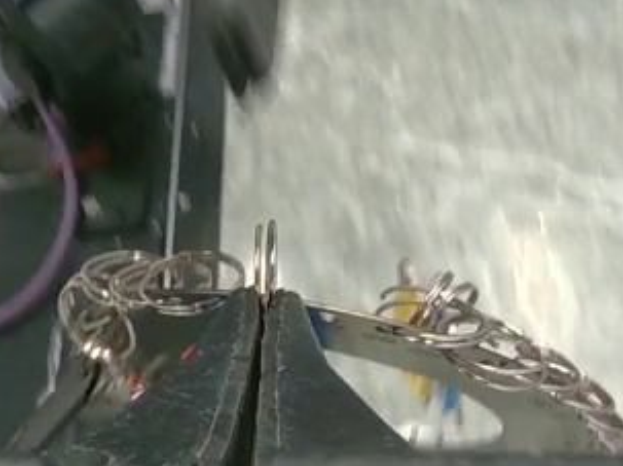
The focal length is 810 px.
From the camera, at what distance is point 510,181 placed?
51.3 centimetres

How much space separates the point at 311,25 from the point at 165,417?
0.548 m

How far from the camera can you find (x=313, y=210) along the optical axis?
0.528m

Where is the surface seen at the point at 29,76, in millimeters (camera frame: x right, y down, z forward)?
(-171, -95, 484)

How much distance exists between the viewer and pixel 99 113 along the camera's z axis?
0.549 m

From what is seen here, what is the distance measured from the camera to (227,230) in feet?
1.747

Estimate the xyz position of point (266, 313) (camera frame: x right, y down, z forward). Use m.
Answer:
(-0.007, 0.013, 0.131)

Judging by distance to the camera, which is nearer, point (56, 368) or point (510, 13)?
point (56, 368)

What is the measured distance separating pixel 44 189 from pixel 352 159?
0.219 metres

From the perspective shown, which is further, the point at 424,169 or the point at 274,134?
the point at 274,134

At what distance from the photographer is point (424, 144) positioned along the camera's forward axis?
537mm

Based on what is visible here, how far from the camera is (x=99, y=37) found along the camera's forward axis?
0.483m

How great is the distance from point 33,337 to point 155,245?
9.6 centimetres

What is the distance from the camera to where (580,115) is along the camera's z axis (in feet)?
1.730

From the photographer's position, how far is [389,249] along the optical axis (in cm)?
50.5

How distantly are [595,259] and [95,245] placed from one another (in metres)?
0.316

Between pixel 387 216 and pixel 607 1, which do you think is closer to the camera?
pixel 387 216
